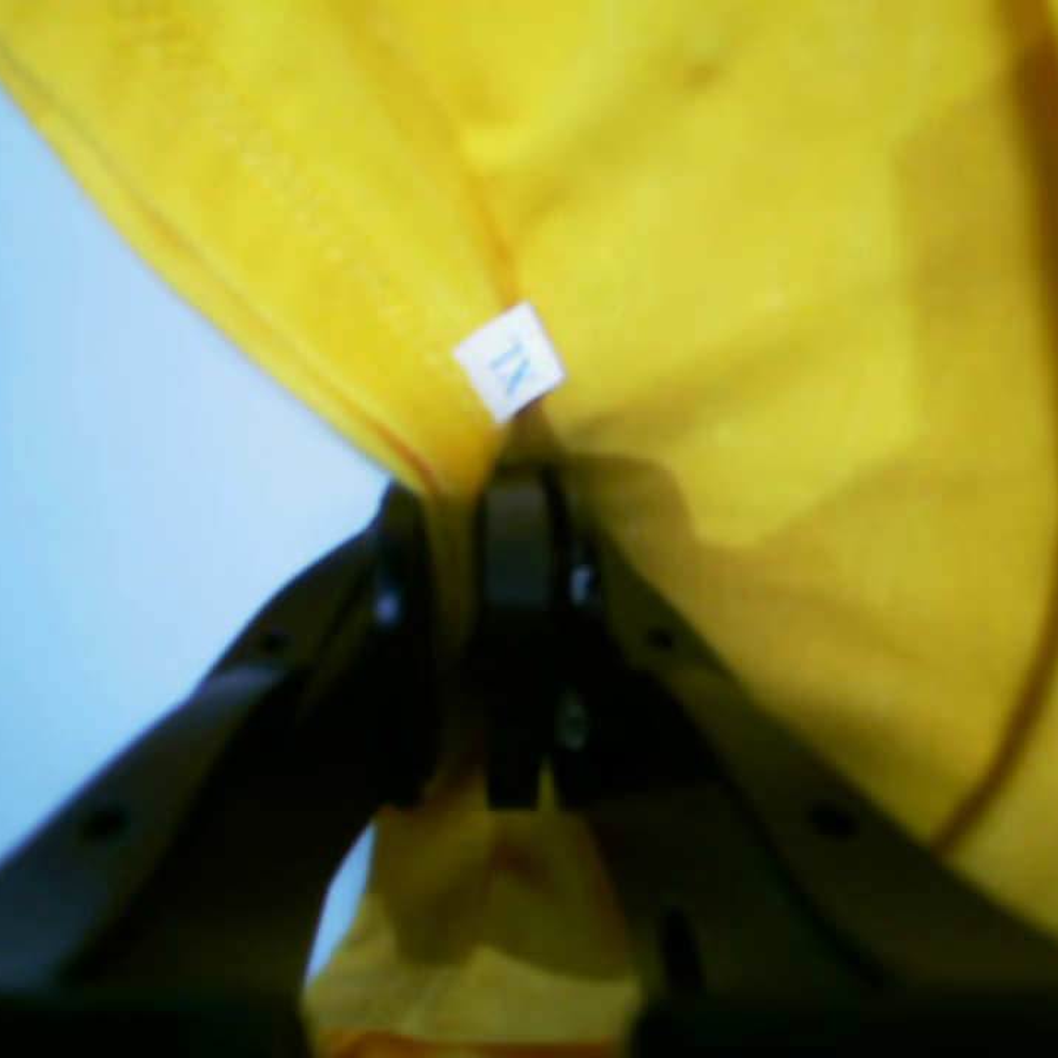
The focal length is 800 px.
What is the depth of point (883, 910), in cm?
5.4
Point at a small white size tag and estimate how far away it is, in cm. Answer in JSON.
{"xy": [512, 362], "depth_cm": 11.1}
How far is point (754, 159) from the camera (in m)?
0.10
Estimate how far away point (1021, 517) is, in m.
0.10
